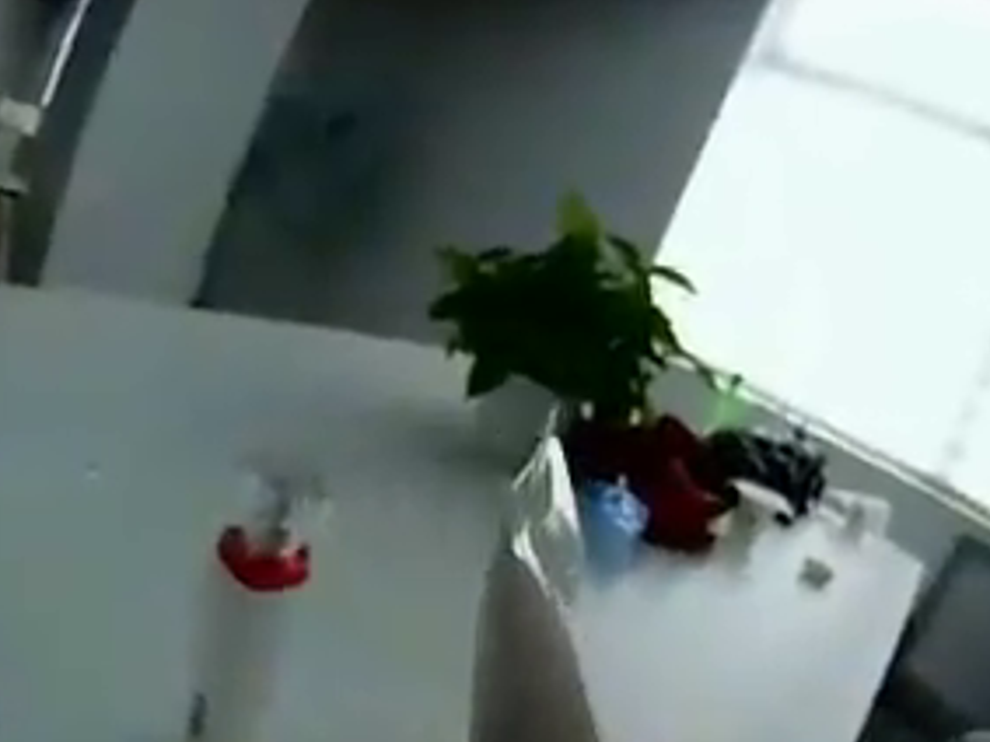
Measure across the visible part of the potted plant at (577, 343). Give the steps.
Actual span ≈ 27.0 cm
Edges: (537, 249), (613, 426)
Apparent span = √((613 - 537)² + (426 - 249)²) = 193 px
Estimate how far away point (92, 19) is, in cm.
209.5
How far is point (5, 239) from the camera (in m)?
2.35
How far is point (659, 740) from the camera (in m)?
0.53
